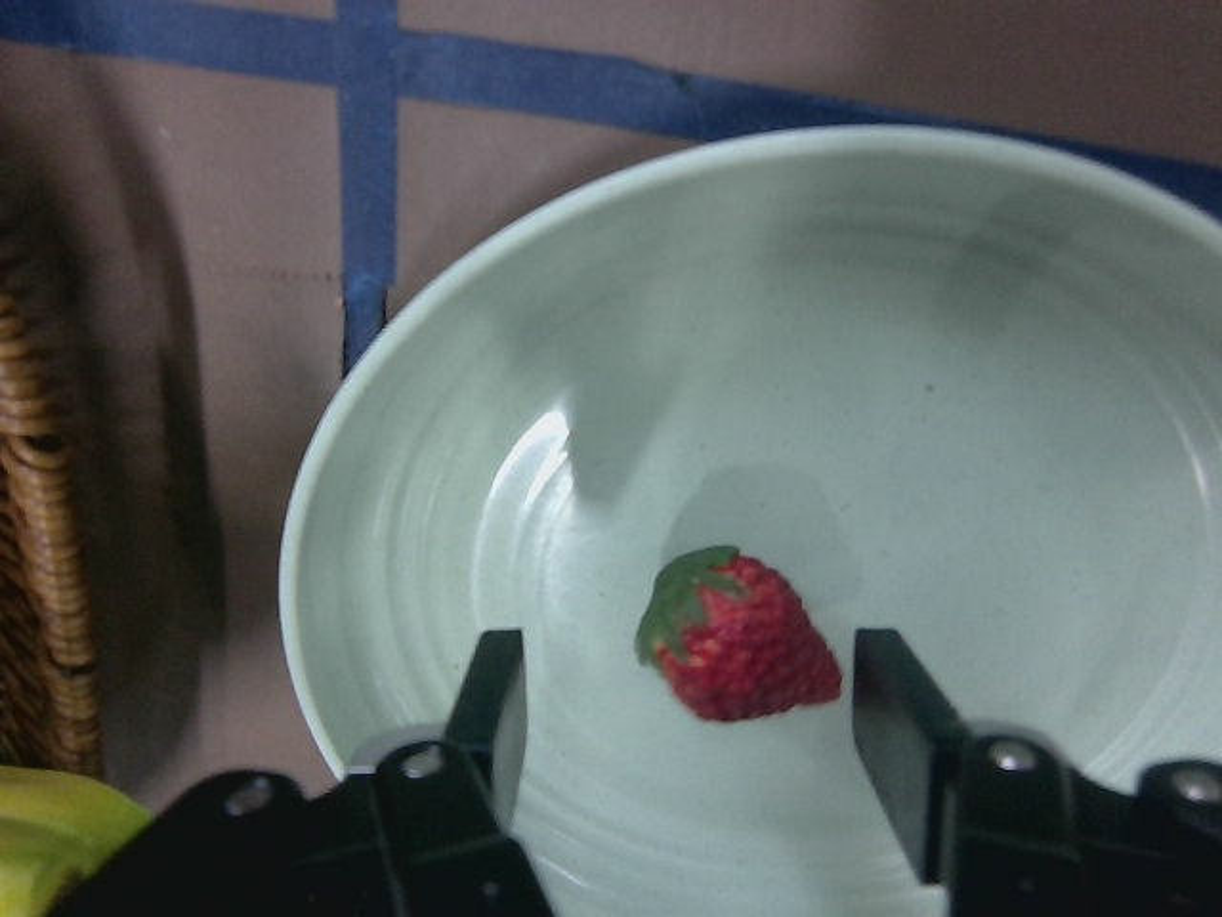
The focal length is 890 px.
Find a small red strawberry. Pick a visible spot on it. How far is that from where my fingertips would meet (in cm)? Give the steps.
Where the fingertips would meet: pixel (691, 672), depth ≈ 15.9 cm
Small red strawberry: pixel (728, 631), depth ≈ 16.9 cm
Forward = object depth - fingertip depth = 16.9 - 15.9 = 1.0 cm
Right of the fingertips ≈ 0.8 cm
Down from the fingertips ≈ -0.5 cm
Total distance = √(forward² + right² + down²) = √(1.0² + 0.8² + (-0.5)²) = 1.4 cm
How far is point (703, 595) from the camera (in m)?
0.171
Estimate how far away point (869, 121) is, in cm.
13.9
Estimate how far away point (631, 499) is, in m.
0.170
